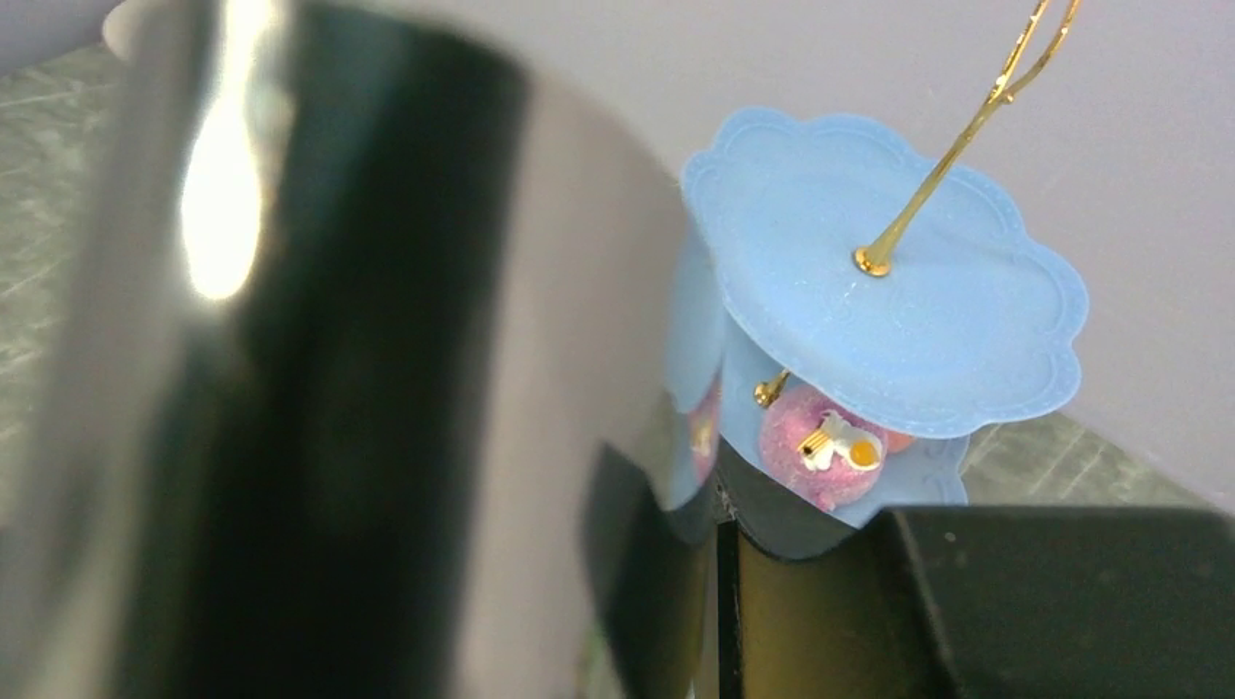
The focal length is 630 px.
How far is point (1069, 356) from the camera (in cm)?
21.4
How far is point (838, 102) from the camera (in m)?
0.443
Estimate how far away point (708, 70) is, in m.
0.480
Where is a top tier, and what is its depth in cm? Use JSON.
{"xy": [932, 345], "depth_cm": 21.9}
